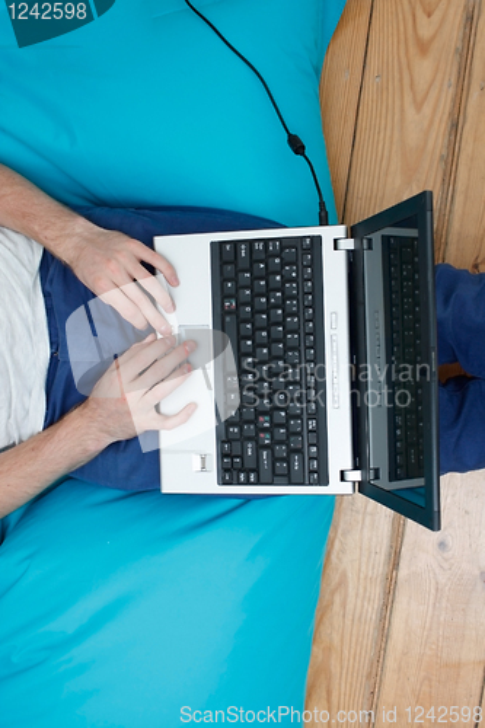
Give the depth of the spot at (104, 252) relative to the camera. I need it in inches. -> 35.3 in
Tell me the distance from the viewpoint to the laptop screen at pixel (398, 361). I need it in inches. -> 31.5 in
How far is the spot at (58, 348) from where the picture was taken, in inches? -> 38.6 in
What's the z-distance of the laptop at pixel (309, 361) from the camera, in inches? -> 34.1 in
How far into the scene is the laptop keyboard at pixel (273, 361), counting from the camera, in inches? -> 34.3 in
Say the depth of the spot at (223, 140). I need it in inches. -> 39.3 in
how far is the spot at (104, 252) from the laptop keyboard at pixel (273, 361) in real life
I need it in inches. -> 9.6 in
